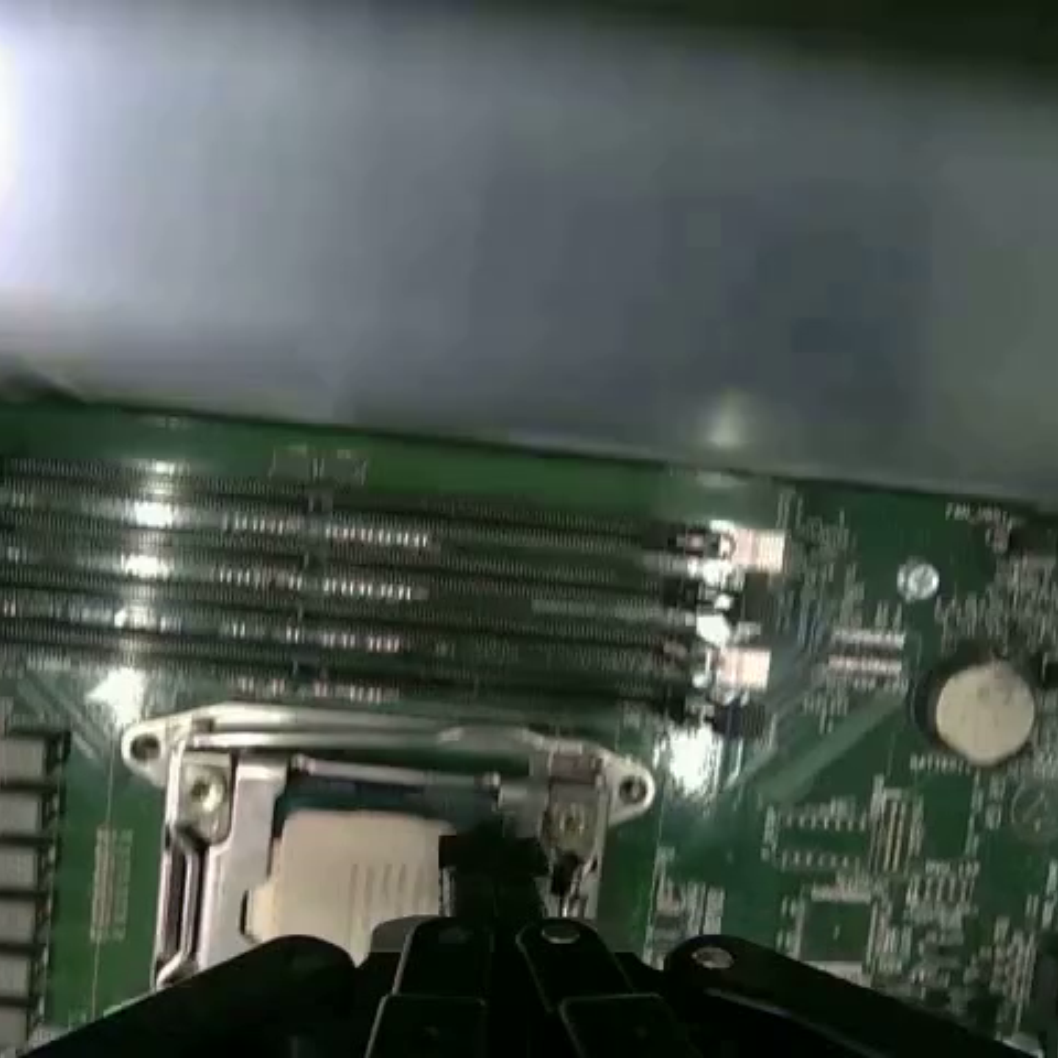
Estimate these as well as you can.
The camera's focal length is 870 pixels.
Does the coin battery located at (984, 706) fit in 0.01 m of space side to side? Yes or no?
No
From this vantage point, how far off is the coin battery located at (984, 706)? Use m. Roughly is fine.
0.17 m
